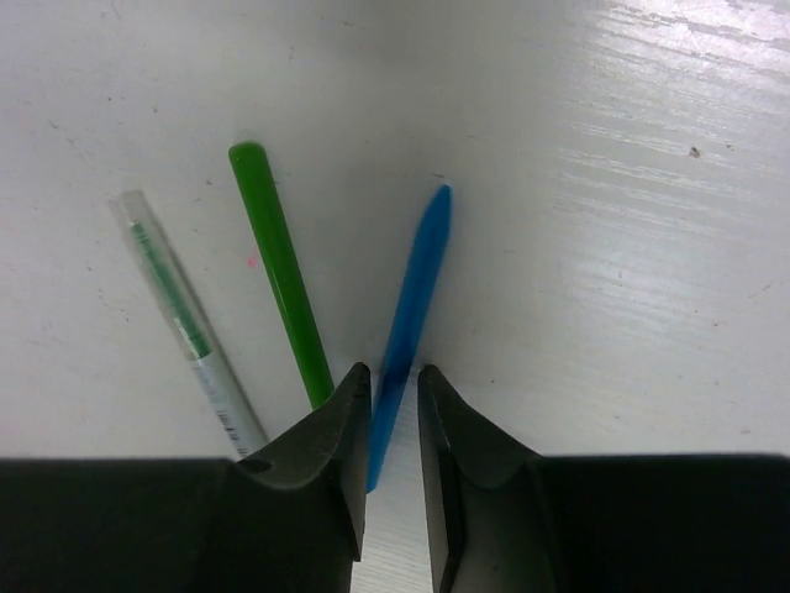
To move the dark blue pen at x=432, y=235 onto the spot of the green pen at x=248, y=157 by the shortest path, which way does it go in the image, left or right?
=> Left
From the camera's view, the space between the dark blue pen at x=432, y=235 and the green pen at x=248, y=157 lies on which side of the dark blue pen at x=432, y=235, right or left?
=> Left
